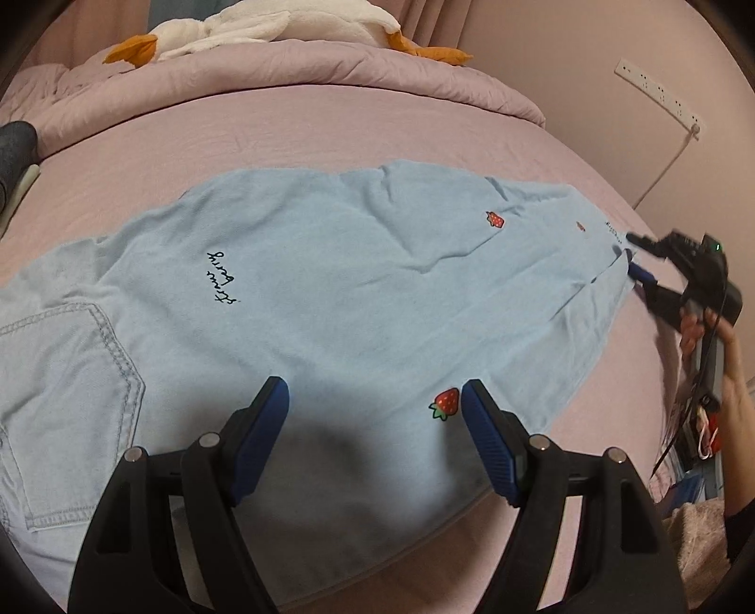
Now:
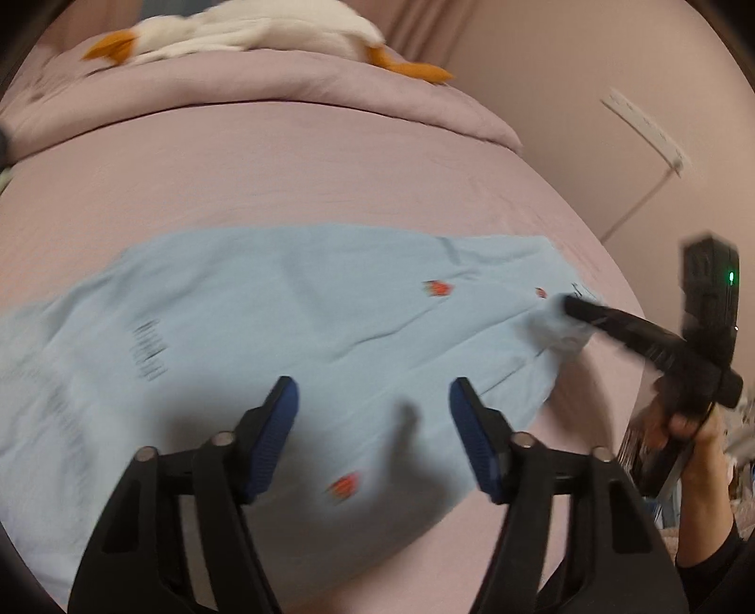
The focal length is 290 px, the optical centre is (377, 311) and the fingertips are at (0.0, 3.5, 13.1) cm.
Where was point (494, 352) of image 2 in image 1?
[555, 278]
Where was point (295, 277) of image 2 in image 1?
[373, 207]
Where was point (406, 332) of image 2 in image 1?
[478, 254]
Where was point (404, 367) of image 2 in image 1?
[482, 286]
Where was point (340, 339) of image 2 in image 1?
[425, 256]
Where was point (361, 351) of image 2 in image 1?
[444, 268]
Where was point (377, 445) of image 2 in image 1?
[470, 361]
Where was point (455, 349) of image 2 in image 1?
[522, 273]
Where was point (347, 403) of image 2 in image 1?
[439, 316]
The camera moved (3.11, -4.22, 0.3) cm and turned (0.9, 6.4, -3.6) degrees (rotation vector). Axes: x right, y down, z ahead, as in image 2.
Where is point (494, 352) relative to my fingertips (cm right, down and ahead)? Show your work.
In image 1: (555, 278)
Lens distortion: too large to triangulate
Depth by eye ≈ 20.7 cm
Right of the camera ≈ 8.9 cm
Down from the camera ≈ 3.1 cm
From the fingertips = (right, down, depth) − fingertips = (8.9, 3.1, 20.7) − (0.0, 3.5, 13.1) = (8.9, -0.4, 7.6) cm
Would the fingertips close on that exact spot? no
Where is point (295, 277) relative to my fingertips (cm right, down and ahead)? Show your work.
In image 1: (373, 207)
Lens distortion: small
Without the rotation = (373, 207) rotated by (-0.9, -6.4, 3.6) degrees = (347, 210)
Shift in y = 210 − 277 = -67 px
Pixels from centre = 210 − 311 = -101 px
Depth = (focal length × move down − pixels from centre × move ahead) / shift = (290 × (-4.22) − (-101) × 0.3) / (-67) = (-1223.8 − (-30.3)) / (-67) = -1193.5 / (-67) = 17.8 cm
Right of the camera ≈ -5.2 cm
Down from the camera ≈ -2.2 cm
From the fingertips = (right, down, depth) − fingertips = (-5.2, -2.2, 17.8) − (0.0, 3.5, 13.1) = (-5.2, -5.7, 4.7) cm
Would the fingertips close on that exact spot? no
